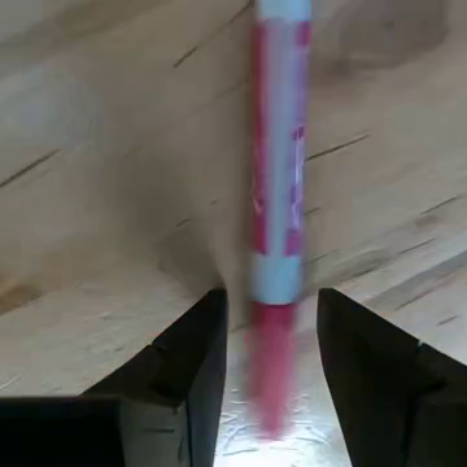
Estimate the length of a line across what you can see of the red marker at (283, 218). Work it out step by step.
True span: about 1.2 cm
Edges: (254, 218), (302, 219)
Span in pixels = sqrt((302 - 254)^2 + (219 - 218)^2) = 48 px
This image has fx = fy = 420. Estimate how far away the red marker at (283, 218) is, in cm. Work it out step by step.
Depth = focal length * true span / span in pixels = 420 * 1.2 / 48 = 10.5 cm
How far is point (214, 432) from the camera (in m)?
0.083
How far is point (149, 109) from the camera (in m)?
0.092
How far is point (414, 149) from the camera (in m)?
0.110
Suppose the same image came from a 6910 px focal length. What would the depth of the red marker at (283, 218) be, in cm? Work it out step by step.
Depth = focal length * true span / span in pixels = 6910 * 1.2 / 48 = 172.8 cm
